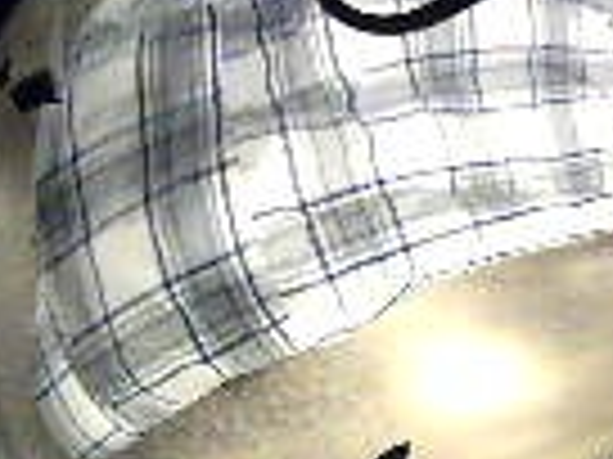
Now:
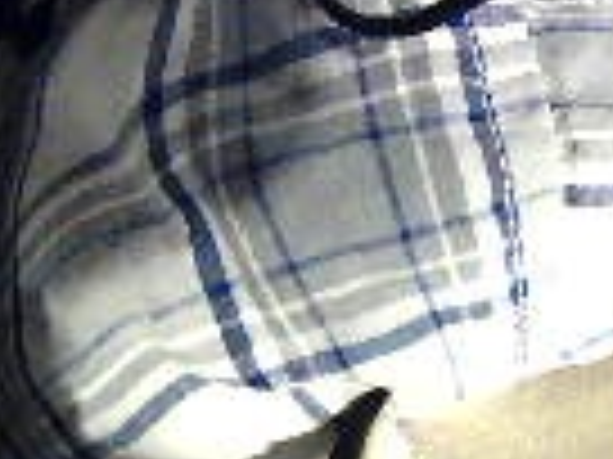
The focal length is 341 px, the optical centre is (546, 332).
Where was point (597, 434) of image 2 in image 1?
[545, 396]
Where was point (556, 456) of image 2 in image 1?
[516, 408]
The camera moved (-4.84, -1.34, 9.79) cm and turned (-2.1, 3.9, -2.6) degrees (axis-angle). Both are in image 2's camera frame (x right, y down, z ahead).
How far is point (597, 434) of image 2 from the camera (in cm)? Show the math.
Same point in image 1: (545, 396)
Lens distortion: small
Without the rotation = (545, 396) rotated by (2.1, -3.9, 2.6) degrees = (519, 383)
Disparity in x = 519 − 597 = -78 px
Pixels from centre = 519 − 546 = -27 px
Depth = (focal length × move right − pixels from centre × move ahead) / disparity = (341 × (-4.84) − (-27) × 9.79) / (-78) = (-1650.44 − (-264.33)) / (-78) = -1386.11 / (-78) = 17.8 cm
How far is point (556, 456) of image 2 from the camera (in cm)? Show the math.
Same point in image 1: (516, 408)
Lens distortion: small
Without the rotation = (516, 408) rotated by (2.1, -3.9, 2.6) degrees = (490, 394)
Disparity in x = 490 − 556 = -66 px
Pixels from centre = 490 − 546 = -56 px
Depth = (focal length × move right − pixels from centre × move ahead) / disparity = (341 × (-4.84) − (-56) × 9.79) / (-66) = (-1650.44 − (-548.24)) / (-66) = -1102.2 / (-66) = 16.7 cm
